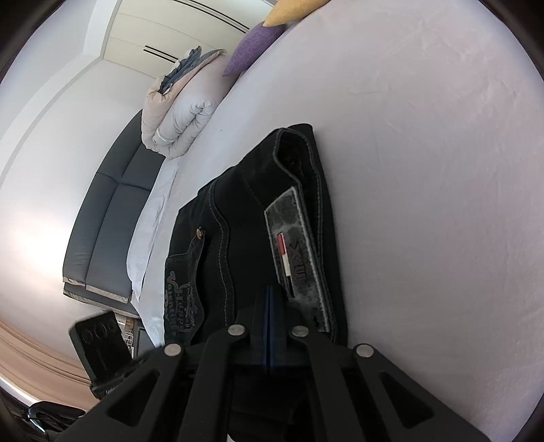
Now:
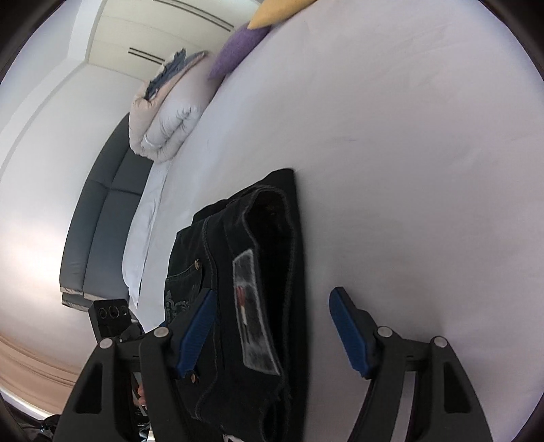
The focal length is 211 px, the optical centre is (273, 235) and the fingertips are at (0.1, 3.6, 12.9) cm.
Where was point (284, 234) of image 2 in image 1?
[307, 182]
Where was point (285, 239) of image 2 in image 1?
[308, 186]
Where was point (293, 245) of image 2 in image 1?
[319, 189]
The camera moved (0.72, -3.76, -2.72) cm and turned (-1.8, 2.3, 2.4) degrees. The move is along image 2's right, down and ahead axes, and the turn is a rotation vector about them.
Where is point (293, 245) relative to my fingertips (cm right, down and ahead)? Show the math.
In image 1: (319, 189)
Lens distortion: small
Corrected for the turn = (319, 189) rotated by (1.8, -2.3, -2.4) degrees = (308, 181)
Parallax in y = 181 − 245 = -64 px
Pixels from centre = 181 − 235 = -54 px
Depth = (focal length × move down − pixels from centre × move ahead) ÷ parallax = (211 × (-3.76) − (-54) × (-2.72)) ÷ (-64) = (-793.36 − 146.88) ÷ (-64) = -940.24 ÷ (-64) = 14.7 cm
Right of the camera = (x − centre x) × depth ÷ focal length = (293 − 273) × 14.7 ÷ 211 = 1.4 cm
Down from the camera = (y − centre y) × depth ÷ focal length = (245 − 235) × 14.7 ÷ 211 = 0.7 cm
From the fingertips = (right, down, depth) − fingertips = (1.4, 0.7, 14.7) − (0.1, 3.6, 12.9) = (1.3, -2.9, 1.8) cm
Between the fingers? no
